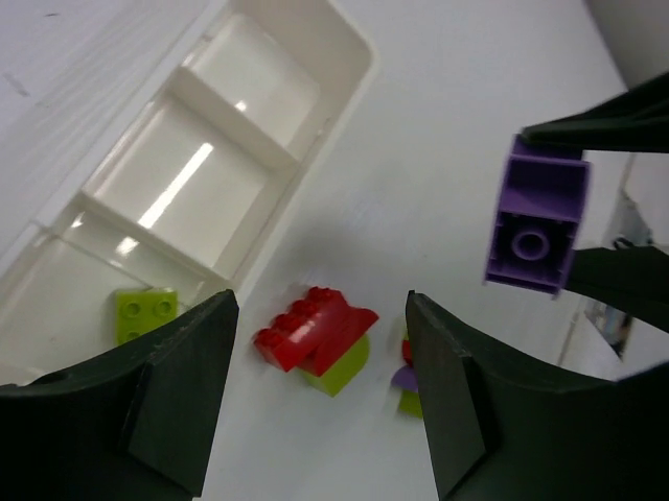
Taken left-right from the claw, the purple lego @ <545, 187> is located 9 cm right.
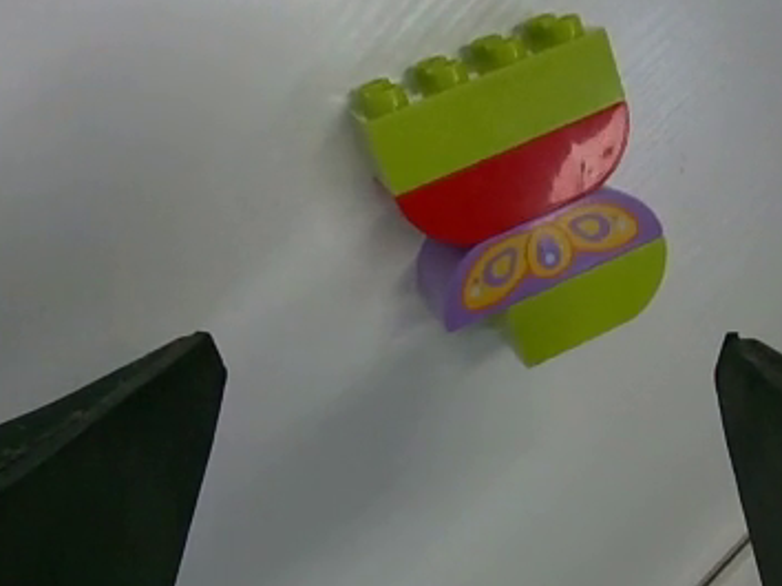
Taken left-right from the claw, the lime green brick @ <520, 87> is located 1 cm right.
